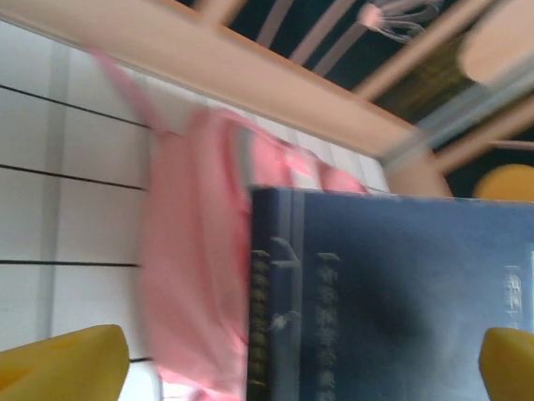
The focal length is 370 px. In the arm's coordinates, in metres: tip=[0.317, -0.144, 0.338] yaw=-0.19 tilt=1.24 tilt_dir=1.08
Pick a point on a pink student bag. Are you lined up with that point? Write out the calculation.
Pink student bag: at (188, 293)
Where the gripper would land if lowered vertically: (276, 354)
Offset right in the picture ≈ 0.067 m, after correcting for the viewing angle (in raw pixels, the point is left of the landing spot)
Offset up in the picture ≈ 0.117 m
Picture right, in the arm's axes = (cos(yaw), sin(yaw)) = (cos(-0.19), sin(-0.19)) = (0.982, -0.189)
Picture up, in the arm's axes = (-sin(yaw), cos(yaw)) = (0.189, 0.982)
Move = offset right × picture right + offset up × picture up = 0.067 × (0.982, -0.189) + 0.117 × (0.189, 0.982) = (0.088, 0.102) m
Target = tip + move = (0.317, -0.144) + (0.088, 0.102) = (0.405, -0.042) m
Distance to move = √(0.088² + 0.102²) = 0.135 m
Lined up (within 0.02 m)? 0.135 ≥ 0.02, so no
